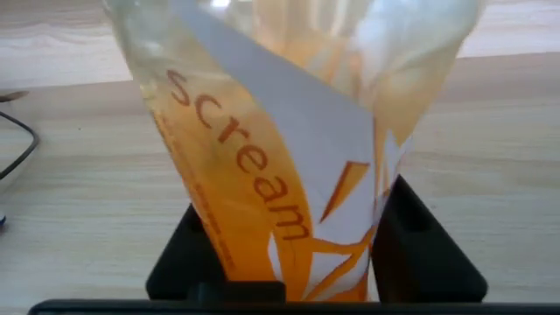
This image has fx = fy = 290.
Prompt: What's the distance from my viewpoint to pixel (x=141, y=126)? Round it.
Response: 35 cm

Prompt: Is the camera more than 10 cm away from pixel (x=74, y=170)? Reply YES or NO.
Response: YES

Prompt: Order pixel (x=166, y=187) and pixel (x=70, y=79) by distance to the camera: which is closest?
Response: Pixel (x=166, y=187)

